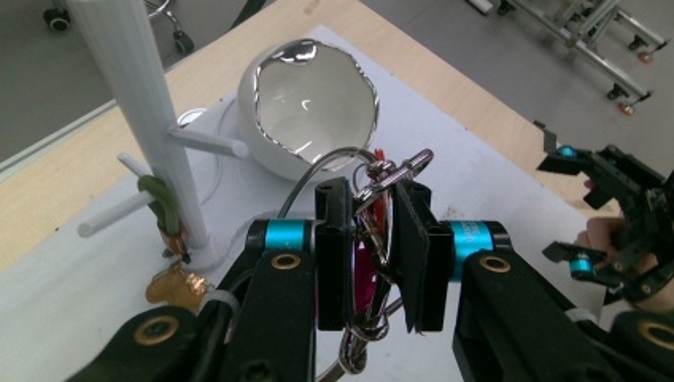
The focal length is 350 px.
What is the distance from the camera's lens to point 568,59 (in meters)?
1.787

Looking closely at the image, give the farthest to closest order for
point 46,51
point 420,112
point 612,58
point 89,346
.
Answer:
1. point 612,58
2. point 46,51
3. point 420,112
4. point 89,346

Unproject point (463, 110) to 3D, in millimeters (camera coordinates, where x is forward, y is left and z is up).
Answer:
(513, -191, 118)

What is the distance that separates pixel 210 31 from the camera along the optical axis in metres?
1.245

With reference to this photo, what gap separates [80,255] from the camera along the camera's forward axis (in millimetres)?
293

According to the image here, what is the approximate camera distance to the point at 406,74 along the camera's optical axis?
51.5cm

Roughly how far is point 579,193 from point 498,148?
137 mm

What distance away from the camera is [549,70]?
1698 mm

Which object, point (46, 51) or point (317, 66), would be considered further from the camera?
point (46, 51)

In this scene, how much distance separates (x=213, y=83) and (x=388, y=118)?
0.224m

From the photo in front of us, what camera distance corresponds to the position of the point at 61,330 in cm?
26.9

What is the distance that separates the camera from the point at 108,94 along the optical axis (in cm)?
104.4

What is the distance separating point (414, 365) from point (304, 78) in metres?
0.297

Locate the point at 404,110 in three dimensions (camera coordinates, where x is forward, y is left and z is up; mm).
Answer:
(459, -92, 106)

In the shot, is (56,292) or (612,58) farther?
(612,58)

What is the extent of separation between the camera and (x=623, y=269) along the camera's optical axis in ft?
0.898

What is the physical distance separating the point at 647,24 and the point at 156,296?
2.870 metres

